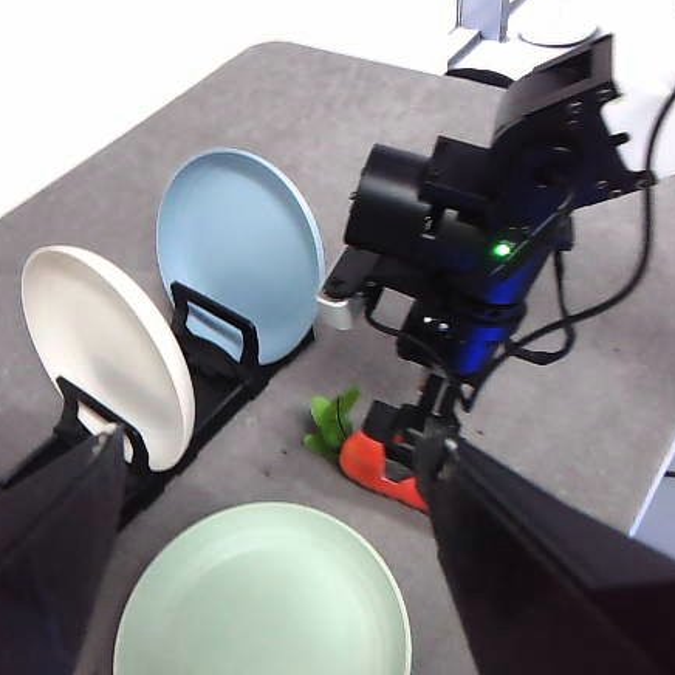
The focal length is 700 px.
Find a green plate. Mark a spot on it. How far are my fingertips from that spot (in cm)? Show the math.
Where the fingertips would meet: at (272, 446), depth ~ 13.3 cm
Green plate: at (262, 598), depth ~ 51.9 cm
Forward = object depth - fingertip depth = 51.9 - 13.3 = 38.6 cm
Right of the fingertips ~ -0.8 cm
Down from the fingertips ~ 19.0 cm
Straight-line distance = sqrt(forward**2 + right**2 + down**2) = sqrt(38.6**2 + (-0.8)**2 + 19.0**2) = 43.0 cm
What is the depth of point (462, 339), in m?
0.410
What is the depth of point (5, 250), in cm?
87.1
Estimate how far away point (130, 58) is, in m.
1.001
